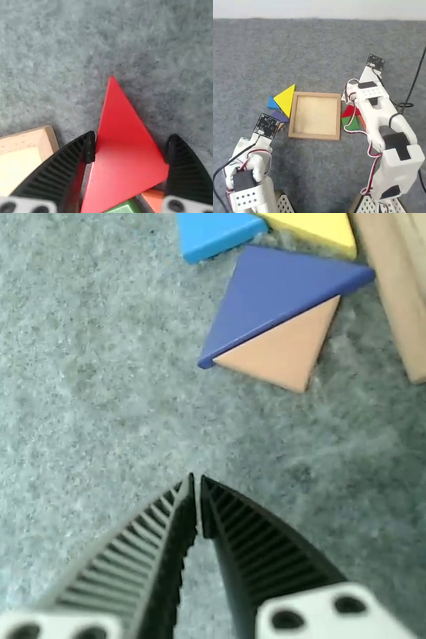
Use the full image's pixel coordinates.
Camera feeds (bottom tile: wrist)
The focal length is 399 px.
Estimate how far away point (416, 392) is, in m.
0.127
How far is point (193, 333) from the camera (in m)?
0.159
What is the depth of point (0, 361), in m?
0.199
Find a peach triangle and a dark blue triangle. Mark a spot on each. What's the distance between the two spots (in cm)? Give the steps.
Peach triangle: pixel (281, 350), depth ≈ 13.6 cm
Dark blue triangle: pixel (277, 297), depth ≈ 13.7 cm
Gap in the image plane ≈ 1.8 cm
Depth gap = 13.7 - 13.6 = 0.1 cm
Distance = sqrt(gap in the image plane^2 + depth gap^2) = sqrt(1.8^2 + 0.1^2) = 1.8 cm
